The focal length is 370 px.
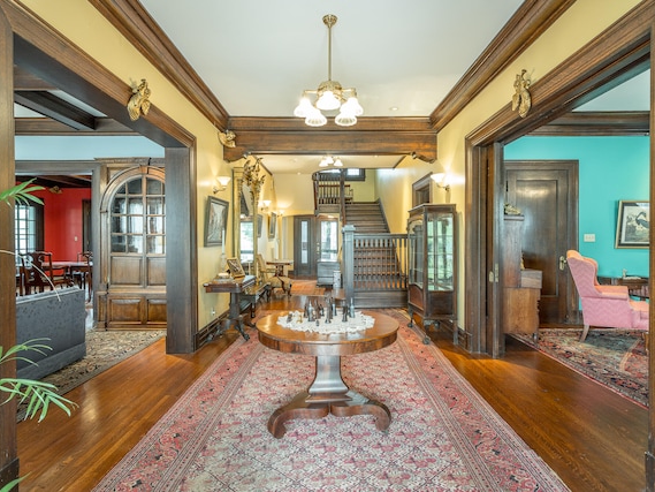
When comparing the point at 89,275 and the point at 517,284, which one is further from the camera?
the point at 89,275

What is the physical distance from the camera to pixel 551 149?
5.84 m

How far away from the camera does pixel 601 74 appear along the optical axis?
7.94ft

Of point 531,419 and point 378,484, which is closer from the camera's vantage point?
point 378,484

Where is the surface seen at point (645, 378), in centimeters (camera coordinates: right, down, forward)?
(301, 125, 346)

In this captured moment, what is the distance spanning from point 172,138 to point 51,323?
2221 millimetres

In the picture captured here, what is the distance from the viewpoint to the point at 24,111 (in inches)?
203

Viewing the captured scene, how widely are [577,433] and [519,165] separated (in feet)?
14.5

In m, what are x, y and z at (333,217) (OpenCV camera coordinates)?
(0.21, -0.99, 12.79)

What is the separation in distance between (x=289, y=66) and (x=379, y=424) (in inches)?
138

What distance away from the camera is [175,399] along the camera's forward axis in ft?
10.3

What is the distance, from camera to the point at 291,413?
2584 mm

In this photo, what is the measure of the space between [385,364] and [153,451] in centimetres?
232

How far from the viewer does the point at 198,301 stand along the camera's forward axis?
4.64 m

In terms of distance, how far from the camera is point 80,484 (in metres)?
2.06

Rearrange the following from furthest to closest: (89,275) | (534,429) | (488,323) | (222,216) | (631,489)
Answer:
1. (89,275)
2. (222,216)
3. (488,323)
4. (534,429)
5. (631,489)

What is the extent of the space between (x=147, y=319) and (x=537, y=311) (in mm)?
5422

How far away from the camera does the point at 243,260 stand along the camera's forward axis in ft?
25.5

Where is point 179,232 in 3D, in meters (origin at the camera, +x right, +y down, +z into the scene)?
(-1.76, -0.16, 4.41)

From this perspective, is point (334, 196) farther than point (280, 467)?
Yes

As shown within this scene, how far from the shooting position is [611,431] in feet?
8.38

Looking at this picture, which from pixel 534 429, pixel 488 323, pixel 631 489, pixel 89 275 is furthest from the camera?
pixel 89 275

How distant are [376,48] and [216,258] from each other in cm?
352
